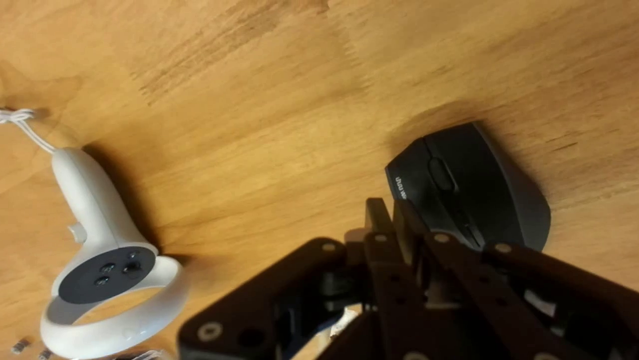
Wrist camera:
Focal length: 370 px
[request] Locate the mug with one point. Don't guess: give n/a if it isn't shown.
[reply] n/a
[request] what's the real distance the point at (160, 163) to the point at (222, 17)
[reply] 11.2 centimeters
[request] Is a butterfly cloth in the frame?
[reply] No
[request] Point to a controller. Don't guess: give n/a if it isn't shown.
[reply] (96, 235)
[request] What's the camera depth reading for the mouse? Don't guess: give n/a if it isn't shown.
[reply] 18.4 centimeters
